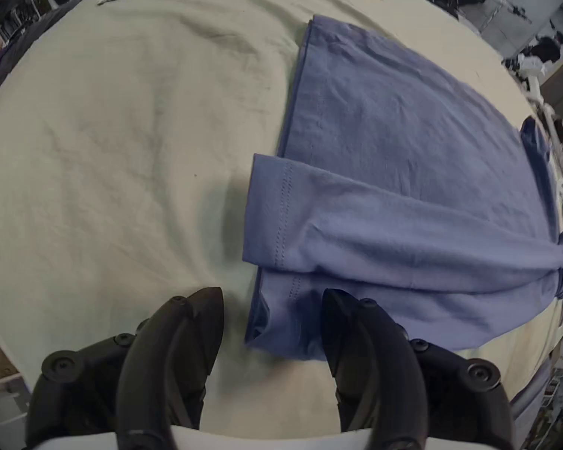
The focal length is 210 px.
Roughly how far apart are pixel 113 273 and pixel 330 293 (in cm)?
12.9

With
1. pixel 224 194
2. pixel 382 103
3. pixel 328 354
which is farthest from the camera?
pixel 382 103

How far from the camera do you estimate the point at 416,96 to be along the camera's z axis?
0.15 m

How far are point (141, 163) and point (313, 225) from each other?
11.5cm

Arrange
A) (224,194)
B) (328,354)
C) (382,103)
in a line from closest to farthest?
(328,354) < (224,194) < (382,103)

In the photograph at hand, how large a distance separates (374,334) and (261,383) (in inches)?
3.08

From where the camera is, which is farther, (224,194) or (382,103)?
(382,103)

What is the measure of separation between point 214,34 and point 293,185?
18.4 centimetres

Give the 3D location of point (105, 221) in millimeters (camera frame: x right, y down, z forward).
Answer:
(-114, 1, 106)

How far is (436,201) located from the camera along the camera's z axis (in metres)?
0.13

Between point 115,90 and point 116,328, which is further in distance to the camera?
point 115,90

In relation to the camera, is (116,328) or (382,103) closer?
(116,328)

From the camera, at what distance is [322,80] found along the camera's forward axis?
13.6 cm

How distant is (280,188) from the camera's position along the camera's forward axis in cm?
10.0

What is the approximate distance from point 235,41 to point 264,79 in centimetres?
6.5

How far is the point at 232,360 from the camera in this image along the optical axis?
105 millimetres

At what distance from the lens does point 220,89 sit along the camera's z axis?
0.13 m

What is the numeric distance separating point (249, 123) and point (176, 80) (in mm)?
79

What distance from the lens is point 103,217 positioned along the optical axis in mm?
106

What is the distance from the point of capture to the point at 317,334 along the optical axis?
0.367 ft

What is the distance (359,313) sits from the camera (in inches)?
3.33

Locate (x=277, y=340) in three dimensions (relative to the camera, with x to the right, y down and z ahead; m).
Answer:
(-0.002, 0.061, 0.102)

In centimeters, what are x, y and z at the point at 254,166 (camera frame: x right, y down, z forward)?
(-1.3, -2.8, 9.9)
